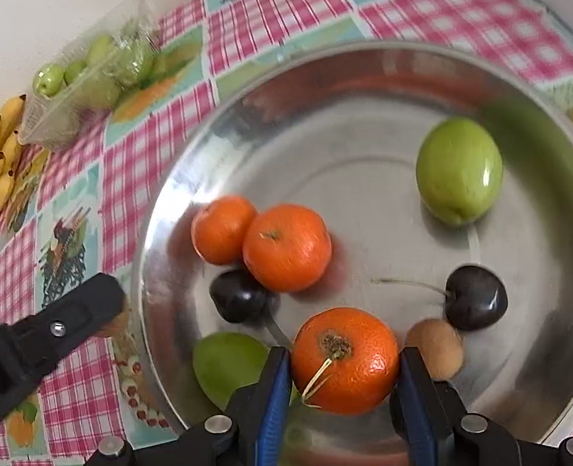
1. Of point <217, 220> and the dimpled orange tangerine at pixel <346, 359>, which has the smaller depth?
the dimpled orange tangerine at pixel <346, 359>
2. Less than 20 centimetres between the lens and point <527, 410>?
yes
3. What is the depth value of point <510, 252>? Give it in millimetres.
137 millimetres
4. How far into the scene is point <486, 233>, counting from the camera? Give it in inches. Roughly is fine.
6 inches
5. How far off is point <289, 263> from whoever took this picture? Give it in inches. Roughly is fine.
6 inches
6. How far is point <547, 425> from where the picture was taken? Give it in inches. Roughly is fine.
3 inches
